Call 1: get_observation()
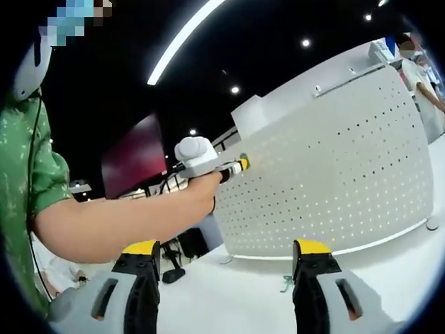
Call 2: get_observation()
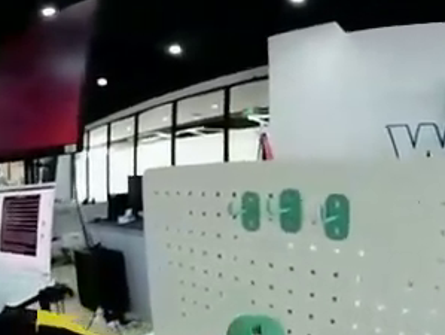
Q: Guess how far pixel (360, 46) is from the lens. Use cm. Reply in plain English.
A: Somewhere near 256.8 centimetres.
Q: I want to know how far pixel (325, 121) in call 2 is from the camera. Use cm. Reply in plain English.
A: Pixel (325, 121) in call 2 sits about 261.9 centimetres away.
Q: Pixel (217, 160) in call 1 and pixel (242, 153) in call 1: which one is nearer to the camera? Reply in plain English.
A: Pixel (217, 160) in call 1.
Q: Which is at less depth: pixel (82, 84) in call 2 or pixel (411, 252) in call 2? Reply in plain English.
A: Pixel (411, 252) in call 2 is nearer.
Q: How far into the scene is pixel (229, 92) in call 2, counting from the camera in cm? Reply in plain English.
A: 419.8 centimetres, roughly.
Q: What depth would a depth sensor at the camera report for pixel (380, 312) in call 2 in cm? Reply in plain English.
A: 25.0 centimetres.
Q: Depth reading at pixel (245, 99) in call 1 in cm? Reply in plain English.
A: Somewhere near 307.5 centimetres.
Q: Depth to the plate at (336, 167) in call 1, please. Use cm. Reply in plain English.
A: 25.2 centimetres, roughly.
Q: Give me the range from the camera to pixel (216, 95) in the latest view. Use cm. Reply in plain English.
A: It's 436.0 centimetres away.
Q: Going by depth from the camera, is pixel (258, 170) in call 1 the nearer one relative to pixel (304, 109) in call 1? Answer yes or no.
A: No.
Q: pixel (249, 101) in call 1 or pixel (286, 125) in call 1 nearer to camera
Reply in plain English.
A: Pixel (286, 125) in call 1 is nearer.
